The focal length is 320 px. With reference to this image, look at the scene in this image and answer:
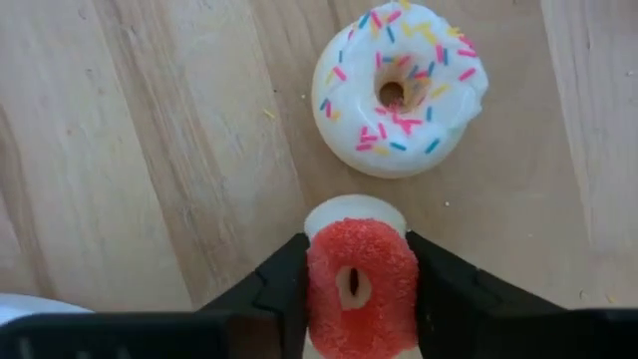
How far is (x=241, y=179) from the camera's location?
11.3cm

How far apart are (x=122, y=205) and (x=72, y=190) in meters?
0.017

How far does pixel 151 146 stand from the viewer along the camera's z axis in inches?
4.35

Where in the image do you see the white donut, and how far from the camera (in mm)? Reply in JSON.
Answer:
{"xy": [399, 84], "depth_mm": 101}

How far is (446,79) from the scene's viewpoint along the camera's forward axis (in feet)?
0.295

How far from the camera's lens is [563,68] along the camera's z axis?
4.54 inches

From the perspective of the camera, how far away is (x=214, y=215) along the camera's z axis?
0.114 metres

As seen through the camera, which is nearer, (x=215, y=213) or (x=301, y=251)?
(x=301, y=251)

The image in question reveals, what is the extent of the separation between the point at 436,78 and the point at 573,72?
2.56 inches

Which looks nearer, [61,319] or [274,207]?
[61,319]

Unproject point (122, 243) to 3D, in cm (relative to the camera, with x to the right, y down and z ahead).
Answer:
(-7.0, 2.1, 11.3)

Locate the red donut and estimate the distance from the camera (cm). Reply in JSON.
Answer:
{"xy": [359, 284], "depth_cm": 8.6}

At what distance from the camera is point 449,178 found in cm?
11.5

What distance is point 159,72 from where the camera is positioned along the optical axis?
0.109 m

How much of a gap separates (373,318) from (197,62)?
9.7 cm

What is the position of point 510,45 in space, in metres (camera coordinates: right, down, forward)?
(0.067, -0.049, 0.113)

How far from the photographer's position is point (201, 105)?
110 millimetres

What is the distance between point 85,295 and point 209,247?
46mm

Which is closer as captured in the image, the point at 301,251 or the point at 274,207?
the point at 301,251
